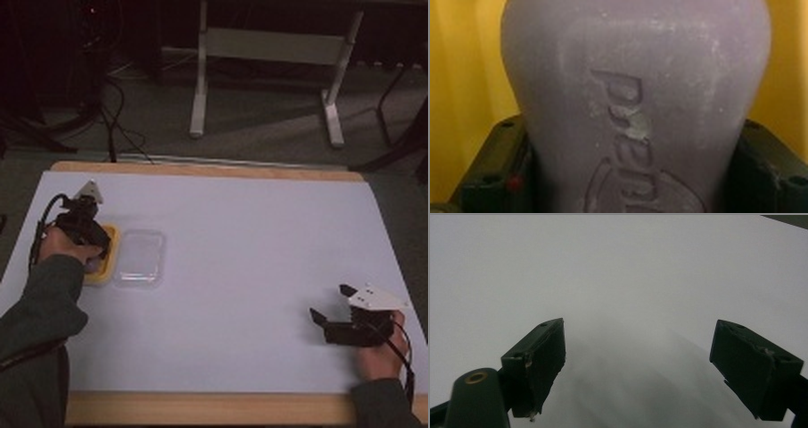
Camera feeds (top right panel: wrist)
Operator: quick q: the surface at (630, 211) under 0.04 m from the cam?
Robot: no
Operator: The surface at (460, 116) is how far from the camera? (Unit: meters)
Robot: 0.100 m
